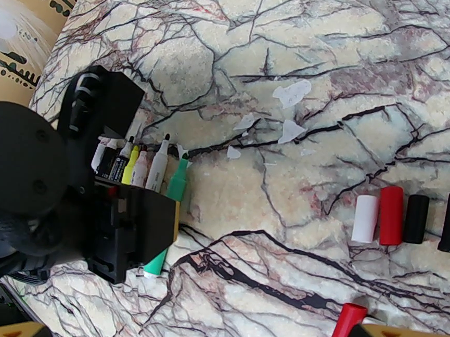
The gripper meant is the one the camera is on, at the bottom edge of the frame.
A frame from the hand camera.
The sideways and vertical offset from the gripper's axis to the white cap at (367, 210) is 10.5 centimeters right and 4.6 centimeters down.
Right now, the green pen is 24.1 centimeters from the gripper tips.
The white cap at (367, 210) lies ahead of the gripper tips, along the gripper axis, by 11.1 centimeters.
